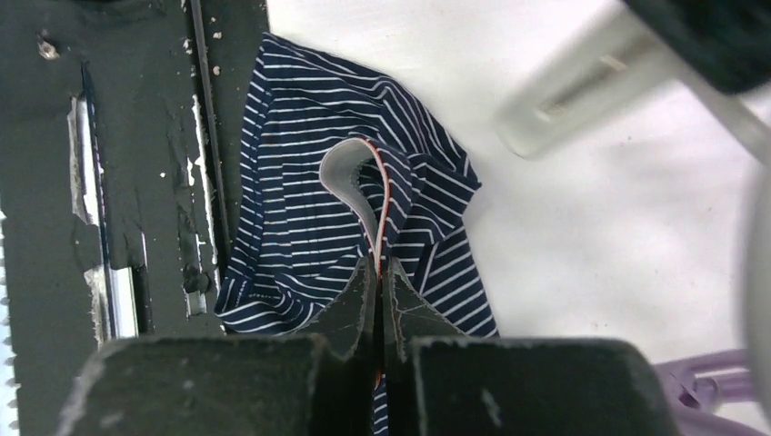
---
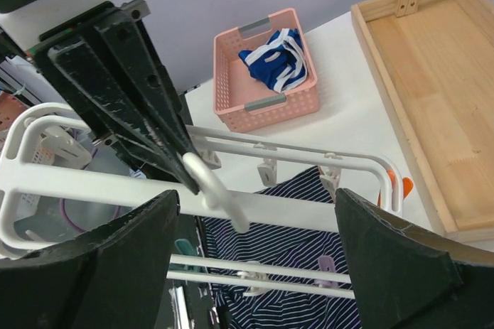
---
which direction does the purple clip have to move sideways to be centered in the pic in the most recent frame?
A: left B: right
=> A: left
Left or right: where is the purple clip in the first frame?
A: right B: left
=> A: right
